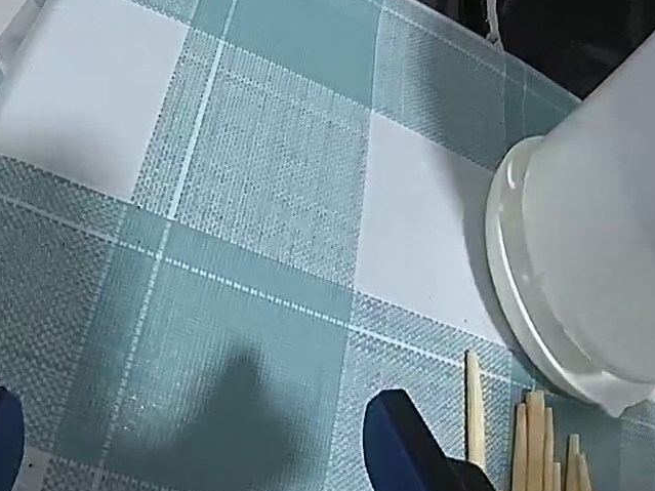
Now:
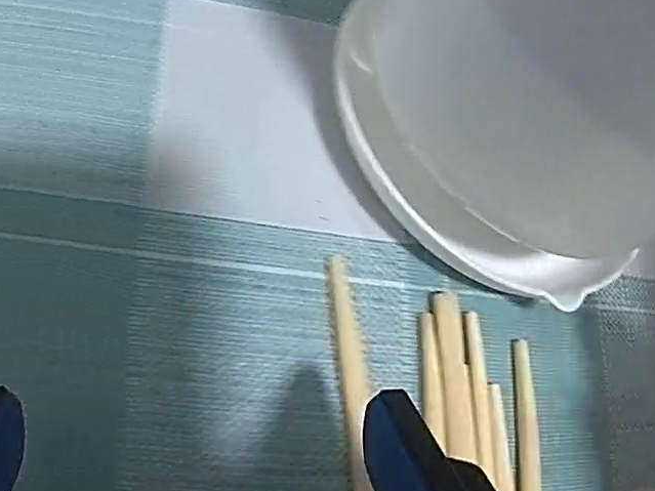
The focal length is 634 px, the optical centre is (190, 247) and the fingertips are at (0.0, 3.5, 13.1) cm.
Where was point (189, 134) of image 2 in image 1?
[381, 235]
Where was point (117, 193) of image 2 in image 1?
[338, 276]
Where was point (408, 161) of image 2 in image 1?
[536, 292]
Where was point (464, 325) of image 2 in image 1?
[545, 418]
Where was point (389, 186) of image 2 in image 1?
[518, 306]
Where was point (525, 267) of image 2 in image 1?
[592, 380]
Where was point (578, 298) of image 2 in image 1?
[620, 410]
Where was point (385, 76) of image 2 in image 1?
[531, 226]
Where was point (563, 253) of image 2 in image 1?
[620, 376]
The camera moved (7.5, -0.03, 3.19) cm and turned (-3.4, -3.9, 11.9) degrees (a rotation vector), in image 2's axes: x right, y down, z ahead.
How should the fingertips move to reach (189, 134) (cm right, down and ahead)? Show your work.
Same point in image 1: (381, 235)
Lens distortion: small
Corrected for the turn = (381, 235) rotated by (3.4, 3.9, -11.9) degrees = (419, 152)
Shift in x = 419 - 189 = 230 px
Pixels from centre = 419 - 190 = 229 px
Depth = (focal length * move right - pixels from centre * move ahead) / shift = (634 * 7.5 - 229 * 3.19) / 230 = (4755 - 730.51) / 230 = 4024.49 / 230 = 17.5 cm
Right of the camera = (x - centre x) * depth / focal length = (189 - 190) * 17.5 / 634 = 0.0 cm
Down from the camera = (y - centre y) * depth / focal length = (134 - 247) * 17.5 / 634 = -3.1 cm
From the fingertips = (right, down, depth) - fingertips = (0.0, -3.1, 17.5) - (0.0, 3.5, 13.1) = (0.0, -6.6, 4.4) cm
Between the fingers? no
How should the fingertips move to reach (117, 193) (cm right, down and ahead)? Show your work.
Same point in image 1: (338, 276)
Lens distortion: small
Corrected for the turn = (338, 276) rotated by (3.4, 3.9, -11.9) degrees = (383, 203)
Shift in x = 383 - 117 = 266 px
Pixels from centre = 383 - 190 = 193 px
Depth = (focal length * move right - pixels from centre * move ahead) / shift = (634 * 7.5 - 193 * 3.19) / 266 = (4755 - 615.67) / 266 = 4139.33 / 266 = 15.6 cm
Right of the camera = (x - centre x) * depth / focal length = (117 - 190) * 15.6 / 634 = -1.8 cm
Down from the camera = (y - centre y) * depth / focal length = (193 - 247) * 15.6 / 634 = -1.3 cm
From the fingertips = (right, down, depth) - fingertips = (-1.8, -1.3, 15.6) - (0.0, 3.5, 13.1) = (-1.8, -4.8, 2.5) cm
Between the fingers? no
